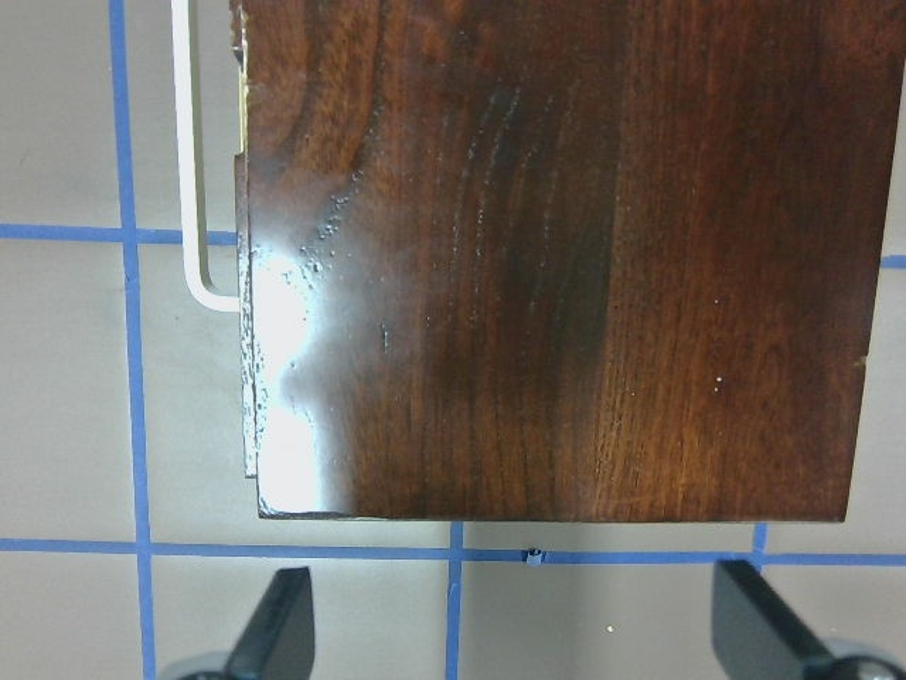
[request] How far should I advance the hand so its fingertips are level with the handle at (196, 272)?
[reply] Approximately 6.1 inches
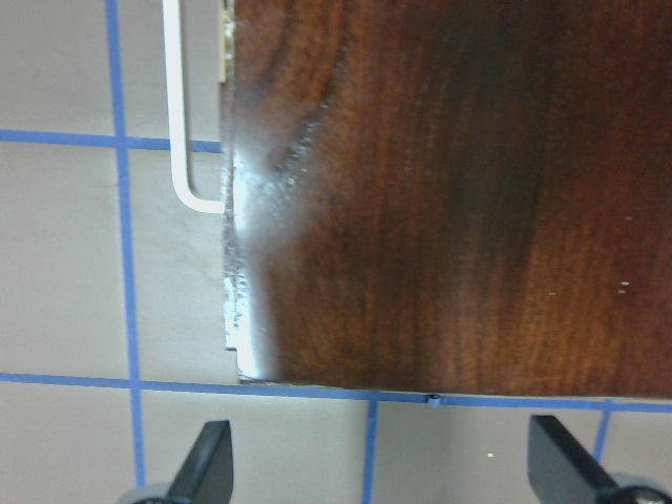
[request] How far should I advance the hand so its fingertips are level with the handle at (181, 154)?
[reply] Approximately 5.0 inches
